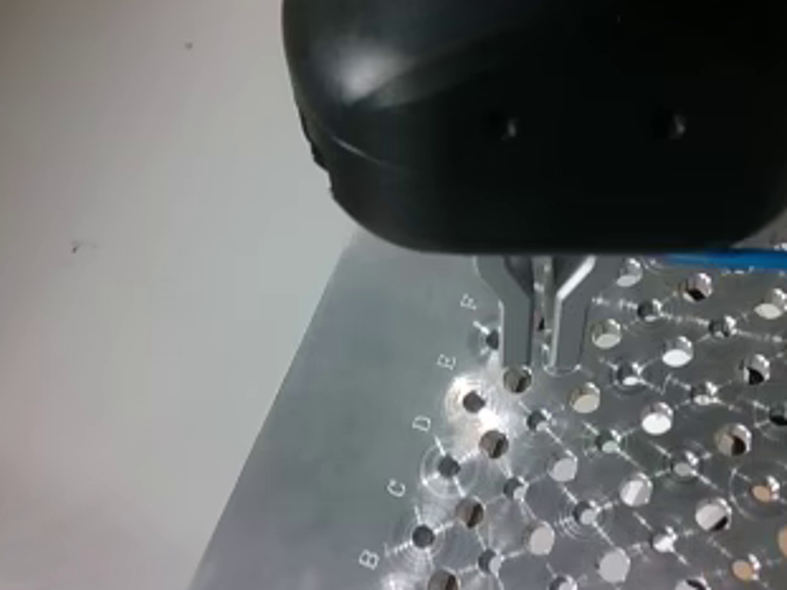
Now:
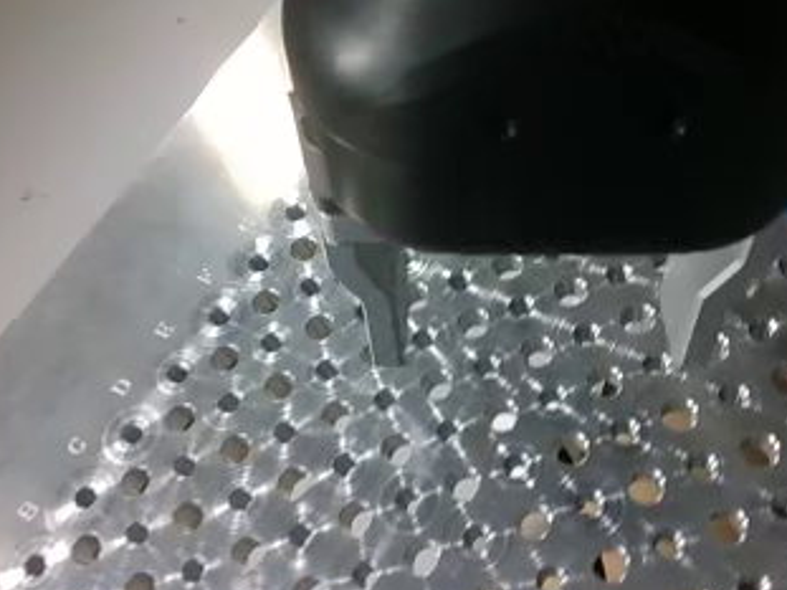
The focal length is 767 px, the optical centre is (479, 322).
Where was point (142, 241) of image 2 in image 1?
[392, 279]
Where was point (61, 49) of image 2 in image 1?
[77, 96]
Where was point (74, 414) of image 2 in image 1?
[383, 458]
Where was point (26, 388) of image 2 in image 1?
[325, 441]
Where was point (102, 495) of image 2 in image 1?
[440, 530]
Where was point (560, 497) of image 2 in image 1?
out of view
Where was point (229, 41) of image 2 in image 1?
[241, 58]
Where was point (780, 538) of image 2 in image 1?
out of view
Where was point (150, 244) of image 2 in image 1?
[400, 280]
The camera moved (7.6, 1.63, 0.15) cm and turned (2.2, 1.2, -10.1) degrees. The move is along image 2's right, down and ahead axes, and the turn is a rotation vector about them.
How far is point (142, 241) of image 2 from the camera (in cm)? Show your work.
Same point in image 1: (392, 279)
Lens distortion: small
Corrected for the turn = (392, 279) rotated by (-2.2, -1.2, 10.1) degrees = (382, 292)
Disparity in x = 382 - 142 = 240 px
Pixels from centre = 382 - 479 = -97 px
Depth = (focal length * move right - pixels from centre * move ahead) / disparity = (767 * 7.6 - (-97) * 0.15) / 240 = (5829.2 - (-14.55)) / 240 = 5843.75 / 240 = 24.3 cm
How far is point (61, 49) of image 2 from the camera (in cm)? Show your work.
Same point in image 1: (77, 96)
Lens distortion: small
Corrected for the turn = (77, 96) rotated by (-2.2, -1.2, 10.1) degrees = (105, 57)
Disparity in x = 105 - 61 = 44 px
Pixels from centre = 105 - 479 = -374 px
Depth = (focal length * move right - pixels from centre * move ahead) / disparity = (767 * 7.6 - (-374) * 0.15) / 44 = (5829.2 - (-56.1)) / 44 = 5885.3 / 44 = 133.8 cm
